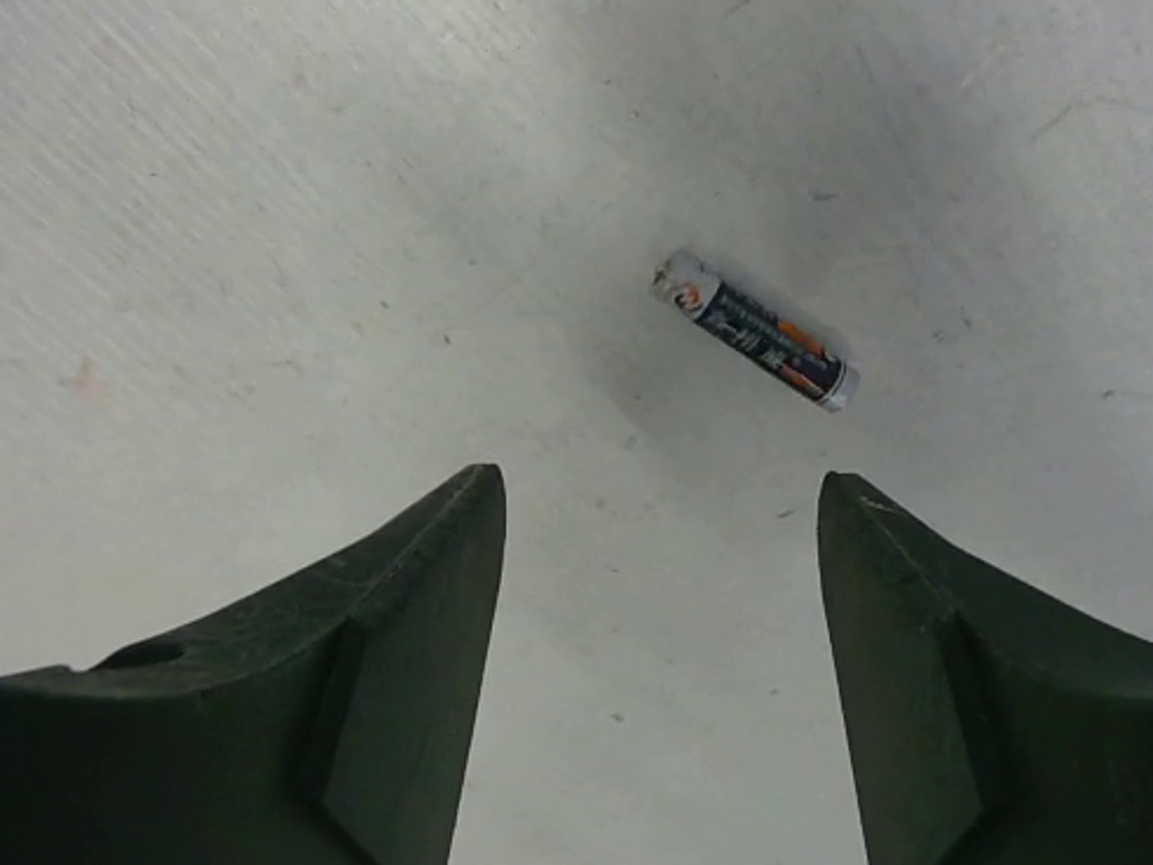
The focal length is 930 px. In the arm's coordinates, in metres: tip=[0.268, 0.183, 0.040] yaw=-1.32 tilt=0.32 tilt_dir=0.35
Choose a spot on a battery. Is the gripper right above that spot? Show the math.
Battery: at (687, 284)
Spot straight below the gripper: (665, 373)
Error right in the picture ~ 0.004 m
Error up in the picture ~ 0.021 m
Picture right, in the arm's axes = (cos(yaw), sin(yaw)) = (cos(-1.32), sin(-1.32)) = (0.248, -0.969)
Picture up, in the arm's axes = (-sin(yaw), cos(yaw)) = (0.969, 0.248)
Move = error right * picture right + error up * picture up = 0.004 * (0.248, -0.969) + 0.021 * (0.969, 0.248) = (0.021, 0.001) m
Target = tip + move = (0.268, 0.183) + (0.021, 0.001) = (0.289, 0.184) m
Length of the move = sqrt(0.021**2 + 0.001**2) = 0.021 m
Lined up (within 0.02 m)? 0.021 >= 0.02, so no
